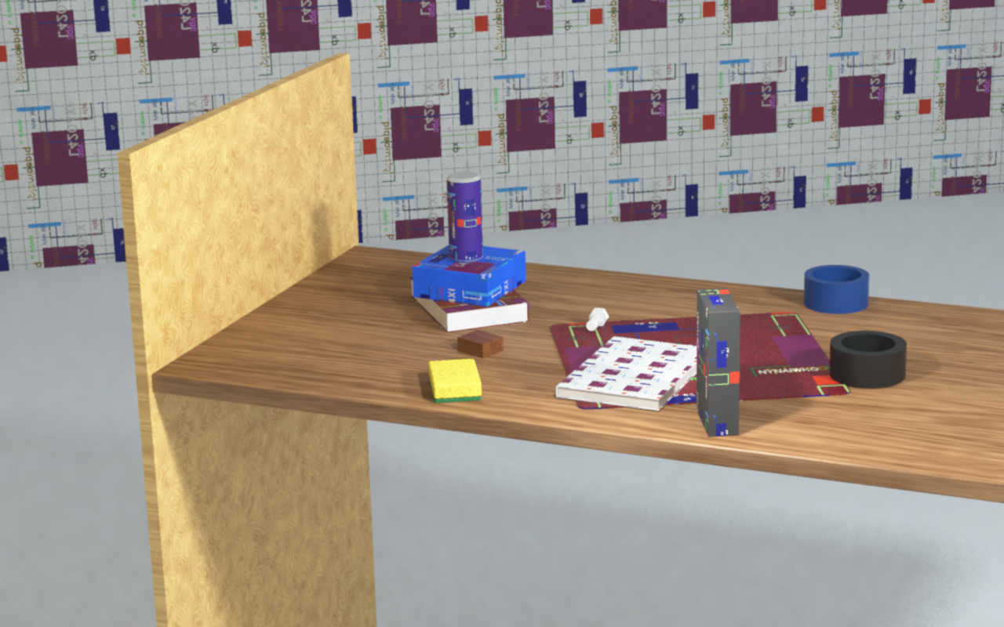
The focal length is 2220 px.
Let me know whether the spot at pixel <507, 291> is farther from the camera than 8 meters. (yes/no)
No
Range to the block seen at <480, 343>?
Around 3.24 meters
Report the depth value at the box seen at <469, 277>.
Around 3.37 meters
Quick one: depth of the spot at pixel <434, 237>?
Around 6.78 meters
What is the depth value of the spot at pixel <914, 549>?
Around 4.57 meters
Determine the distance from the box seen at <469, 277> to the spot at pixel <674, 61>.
Around 3.50 meters
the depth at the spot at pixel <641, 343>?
Around 3.24 meters
